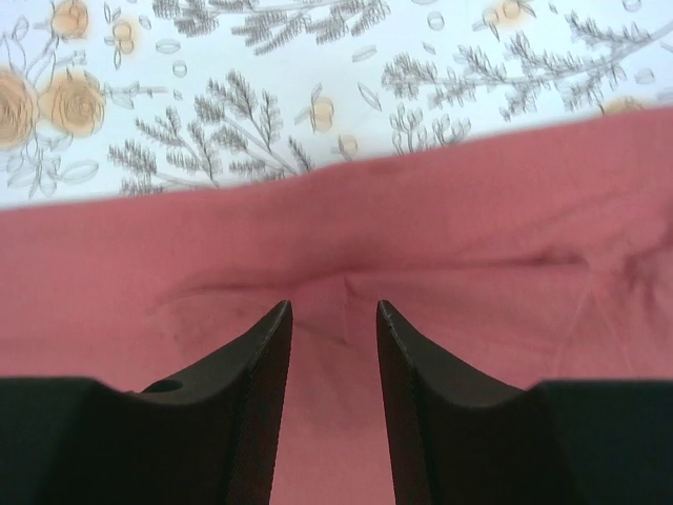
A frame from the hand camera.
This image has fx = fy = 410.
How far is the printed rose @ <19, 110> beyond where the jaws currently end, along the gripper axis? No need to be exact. 4 inches or so.
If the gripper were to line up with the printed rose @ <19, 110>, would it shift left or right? For the printed rose @ <19, 110>, it's left.
